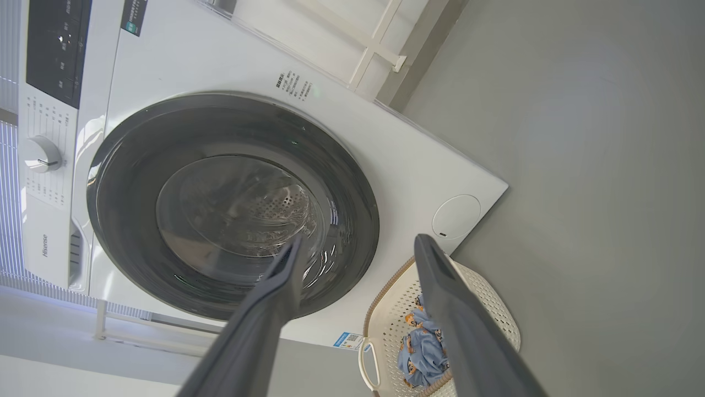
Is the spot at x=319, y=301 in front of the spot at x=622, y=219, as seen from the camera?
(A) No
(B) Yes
A
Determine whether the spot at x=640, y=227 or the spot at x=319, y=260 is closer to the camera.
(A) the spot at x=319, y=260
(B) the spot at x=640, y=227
B
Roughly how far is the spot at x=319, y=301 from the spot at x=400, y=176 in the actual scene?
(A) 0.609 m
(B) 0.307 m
B
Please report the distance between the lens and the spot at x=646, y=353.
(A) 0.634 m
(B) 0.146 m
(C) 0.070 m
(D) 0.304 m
D
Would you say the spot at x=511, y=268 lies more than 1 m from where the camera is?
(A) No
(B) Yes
A
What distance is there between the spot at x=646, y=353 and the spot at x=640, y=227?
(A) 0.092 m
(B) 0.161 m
B
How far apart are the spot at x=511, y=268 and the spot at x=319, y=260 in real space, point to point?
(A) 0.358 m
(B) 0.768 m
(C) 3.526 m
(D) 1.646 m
A
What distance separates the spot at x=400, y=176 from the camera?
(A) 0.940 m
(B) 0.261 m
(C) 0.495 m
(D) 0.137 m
C
